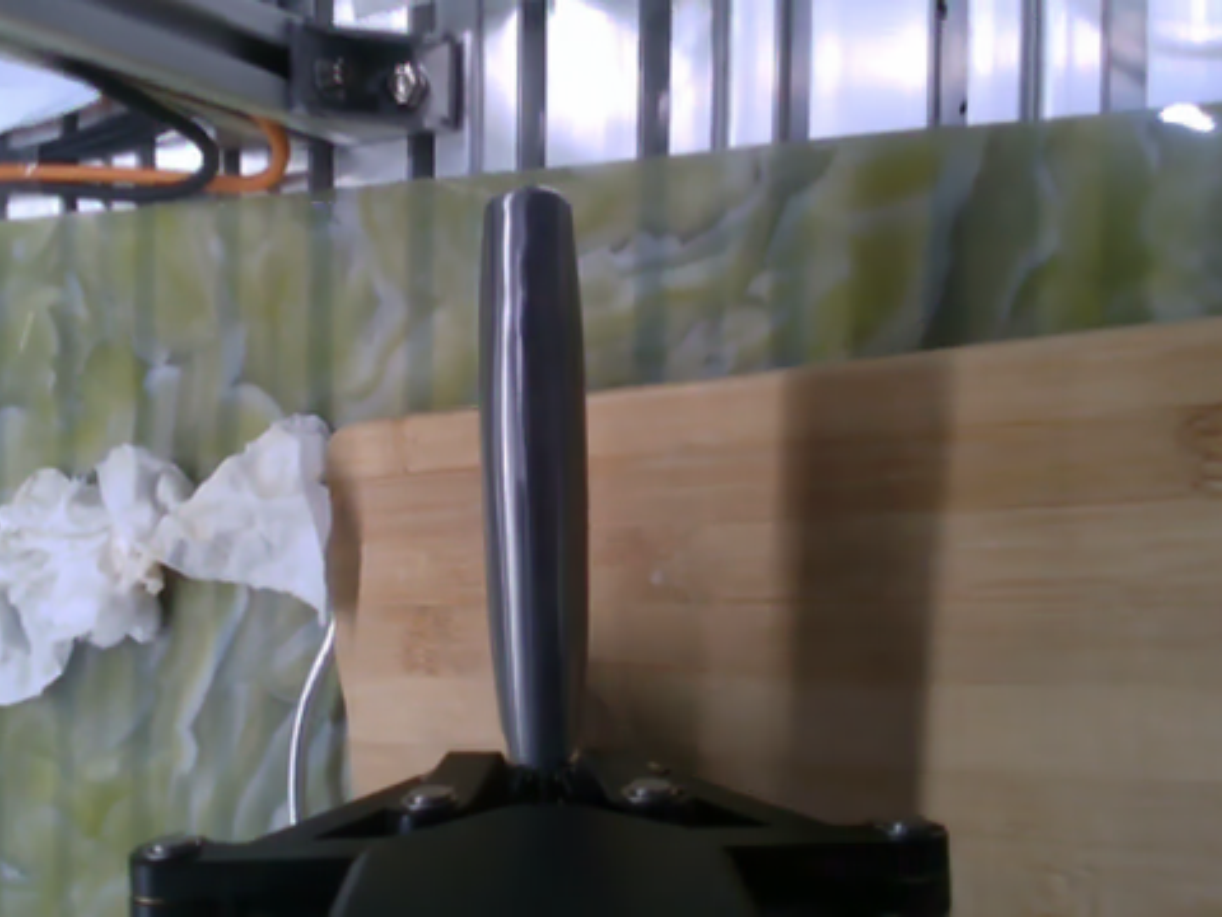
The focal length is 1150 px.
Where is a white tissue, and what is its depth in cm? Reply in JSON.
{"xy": [57, 576], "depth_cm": 41.2}
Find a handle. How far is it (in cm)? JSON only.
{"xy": [533, 370], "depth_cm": 15.2}
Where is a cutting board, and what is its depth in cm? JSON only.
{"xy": [978, 564], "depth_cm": 26.6}
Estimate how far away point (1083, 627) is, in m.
0.256
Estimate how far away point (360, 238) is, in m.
0.371
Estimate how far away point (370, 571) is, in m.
0.347
